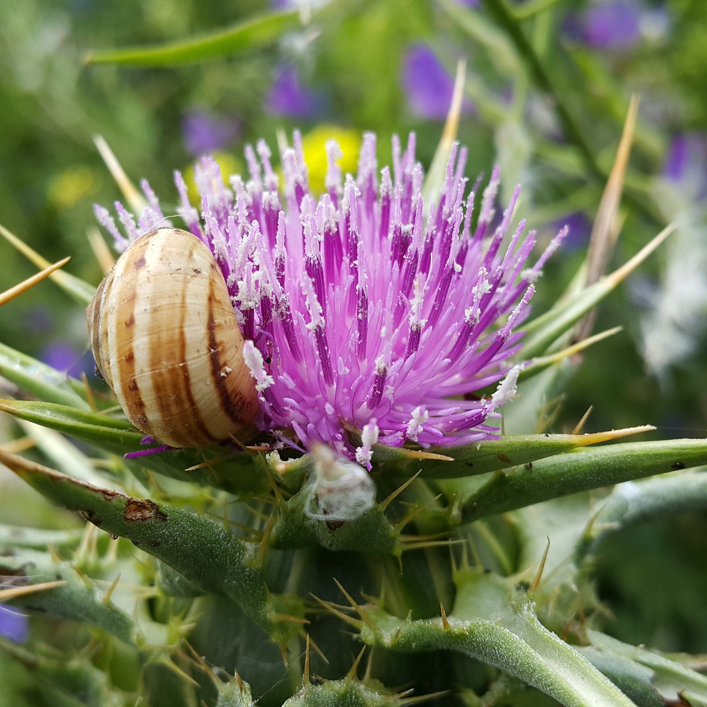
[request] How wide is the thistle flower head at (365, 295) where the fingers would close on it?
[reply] 0.035m
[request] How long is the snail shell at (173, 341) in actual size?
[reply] 0.016m
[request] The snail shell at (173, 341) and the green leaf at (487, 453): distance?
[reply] 0.026m
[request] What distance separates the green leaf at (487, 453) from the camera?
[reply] 0.082m
